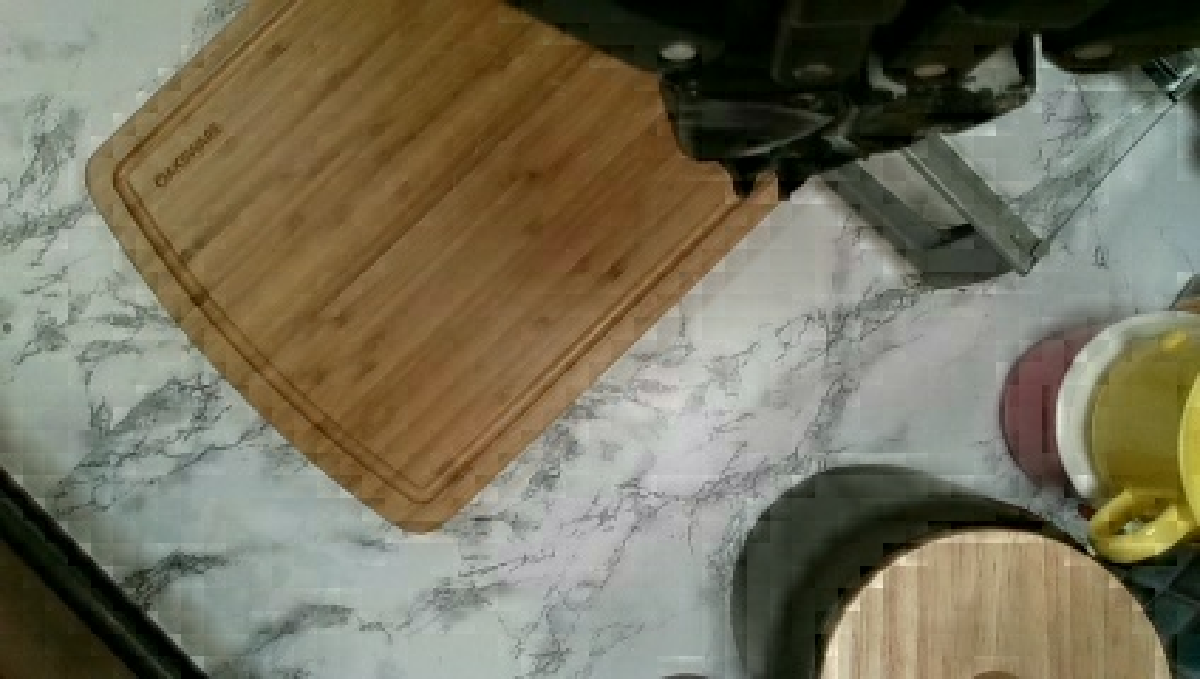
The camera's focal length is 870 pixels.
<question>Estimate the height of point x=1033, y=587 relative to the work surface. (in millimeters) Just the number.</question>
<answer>153</answer>
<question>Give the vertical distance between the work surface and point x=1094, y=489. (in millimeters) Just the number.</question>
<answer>90</answer>
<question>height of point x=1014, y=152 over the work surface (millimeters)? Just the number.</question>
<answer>0</answer>
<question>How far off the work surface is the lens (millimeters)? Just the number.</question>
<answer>509</answer>
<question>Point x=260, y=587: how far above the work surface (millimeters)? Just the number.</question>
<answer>0</answer>
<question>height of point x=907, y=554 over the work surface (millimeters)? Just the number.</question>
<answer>156</answer>
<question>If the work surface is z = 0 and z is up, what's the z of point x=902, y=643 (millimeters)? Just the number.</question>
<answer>155</answer>
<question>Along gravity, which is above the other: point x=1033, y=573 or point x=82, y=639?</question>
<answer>point x=1033, y=573</answer>
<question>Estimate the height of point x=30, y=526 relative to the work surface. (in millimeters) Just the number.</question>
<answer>32</answer>
